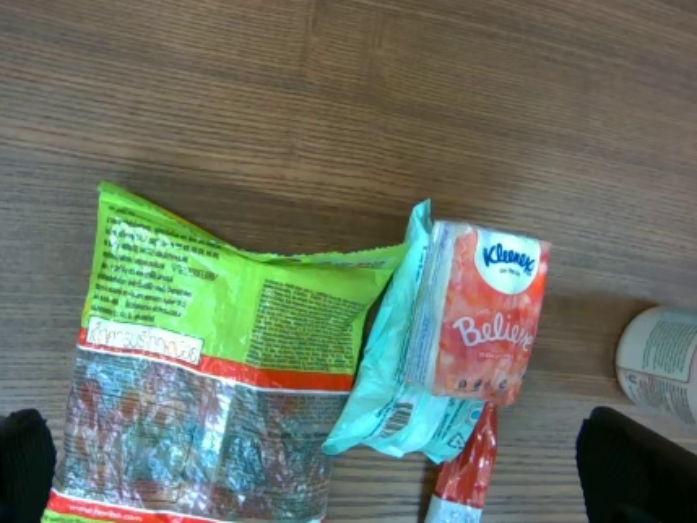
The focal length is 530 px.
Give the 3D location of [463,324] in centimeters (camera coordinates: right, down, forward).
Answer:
(4.7, 2.6, 22.1)

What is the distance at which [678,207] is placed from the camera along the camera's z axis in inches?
13.59

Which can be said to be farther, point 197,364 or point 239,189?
point 239,189

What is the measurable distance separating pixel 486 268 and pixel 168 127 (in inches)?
6.21

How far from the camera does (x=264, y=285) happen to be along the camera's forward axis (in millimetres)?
232

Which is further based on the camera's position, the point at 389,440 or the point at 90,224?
the point at 389,440

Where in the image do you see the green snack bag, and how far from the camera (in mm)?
(210, 397), 231 mm

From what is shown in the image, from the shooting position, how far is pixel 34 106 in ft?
0.733

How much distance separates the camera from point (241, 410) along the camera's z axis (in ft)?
0.769

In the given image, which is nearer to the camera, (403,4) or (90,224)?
(90,224)

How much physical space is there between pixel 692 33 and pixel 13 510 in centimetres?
41.8

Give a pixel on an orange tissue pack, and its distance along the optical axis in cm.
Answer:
(488, 309), 22.2 cm

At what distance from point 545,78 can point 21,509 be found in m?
0.315

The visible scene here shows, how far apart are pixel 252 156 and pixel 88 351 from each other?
0.117m

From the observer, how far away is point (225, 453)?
235 millimetres

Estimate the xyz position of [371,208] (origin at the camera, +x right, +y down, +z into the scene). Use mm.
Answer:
(12, -28, 278)

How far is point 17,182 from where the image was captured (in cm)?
22.3

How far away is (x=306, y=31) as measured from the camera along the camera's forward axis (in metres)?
0.261

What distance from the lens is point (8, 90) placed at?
220mm
